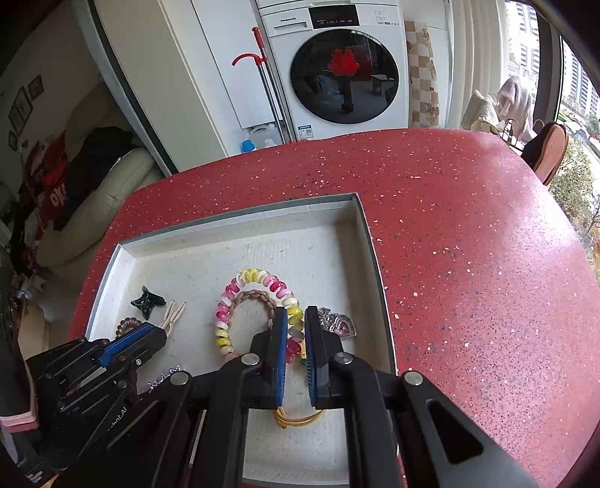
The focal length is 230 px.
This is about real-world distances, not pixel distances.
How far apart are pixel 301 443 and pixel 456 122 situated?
1.223m

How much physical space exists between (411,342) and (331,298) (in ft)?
0.228

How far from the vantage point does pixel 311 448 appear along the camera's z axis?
113 mm

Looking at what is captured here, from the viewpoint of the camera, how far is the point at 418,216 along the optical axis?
20.1cm

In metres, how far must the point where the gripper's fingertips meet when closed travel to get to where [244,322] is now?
0.063

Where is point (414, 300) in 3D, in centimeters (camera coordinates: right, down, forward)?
(9.3, 3.3, 15.8)

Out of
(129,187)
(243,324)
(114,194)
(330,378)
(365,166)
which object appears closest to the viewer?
(330,378)

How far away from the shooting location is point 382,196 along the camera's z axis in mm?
226

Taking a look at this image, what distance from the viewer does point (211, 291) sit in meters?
0.201

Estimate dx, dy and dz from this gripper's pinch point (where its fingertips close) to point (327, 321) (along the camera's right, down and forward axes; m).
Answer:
(0.022, 0.008, 0.027)

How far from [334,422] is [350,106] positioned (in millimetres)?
1154

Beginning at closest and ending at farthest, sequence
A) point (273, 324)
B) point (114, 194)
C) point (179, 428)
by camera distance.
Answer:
point (179, 428), point (273, 324), point (114, 194)

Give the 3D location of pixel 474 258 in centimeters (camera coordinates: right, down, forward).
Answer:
(16.3, 0.1, 16.2)

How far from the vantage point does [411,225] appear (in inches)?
7.75

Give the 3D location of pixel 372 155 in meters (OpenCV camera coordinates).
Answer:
(0.104, -0.132, 0.270)

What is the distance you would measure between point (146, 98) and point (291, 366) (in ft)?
3.277

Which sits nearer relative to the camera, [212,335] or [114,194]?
[212,335]

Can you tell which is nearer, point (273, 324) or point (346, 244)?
point (273, 324)

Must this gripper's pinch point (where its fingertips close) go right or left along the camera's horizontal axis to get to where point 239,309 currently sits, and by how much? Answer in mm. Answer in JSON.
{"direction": "left", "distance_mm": 46}

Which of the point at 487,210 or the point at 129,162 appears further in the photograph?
the point at 129,162

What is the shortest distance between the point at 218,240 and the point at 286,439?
194mm

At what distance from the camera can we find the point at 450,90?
0.769 metres

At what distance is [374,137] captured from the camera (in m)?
0.295

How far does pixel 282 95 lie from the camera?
857mm

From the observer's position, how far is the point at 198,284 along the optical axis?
0.209 meters

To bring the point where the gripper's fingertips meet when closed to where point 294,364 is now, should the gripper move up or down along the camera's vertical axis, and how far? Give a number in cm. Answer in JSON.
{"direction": "down", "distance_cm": 3.9}

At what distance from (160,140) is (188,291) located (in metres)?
0.903
